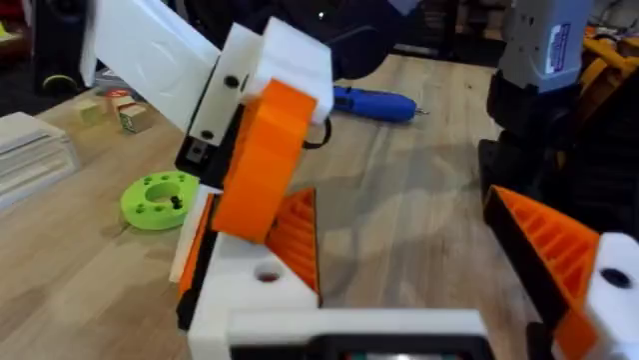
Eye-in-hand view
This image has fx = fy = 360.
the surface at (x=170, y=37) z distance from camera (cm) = 21.3
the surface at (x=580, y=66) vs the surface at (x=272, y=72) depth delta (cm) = 23.3
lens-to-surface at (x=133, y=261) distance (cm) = 36.0
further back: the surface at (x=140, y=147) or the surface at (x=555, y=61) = surface at (x=140, y=147)
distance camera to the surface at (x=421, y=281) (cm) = 35.4
